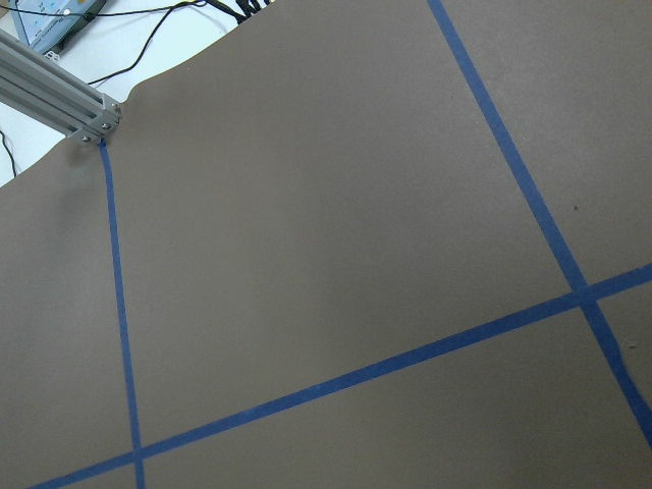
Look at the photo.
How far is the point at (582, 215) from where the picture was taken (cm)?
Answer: Approx. 31.8 centimeters
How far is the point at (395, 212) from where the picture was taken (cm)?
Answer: Approx. 37.9 centimeters
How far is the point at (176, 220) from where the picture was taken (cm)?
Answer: Approx. 48.4 centimeters
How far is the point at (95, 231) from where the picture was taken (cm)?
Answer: Approx. 53.5 centimeters
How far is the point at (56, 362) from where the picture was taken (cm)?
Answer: Approx. 50.6 centimeters
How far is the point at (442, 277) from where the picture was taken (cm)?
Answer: Approx. 34.8 centimeters
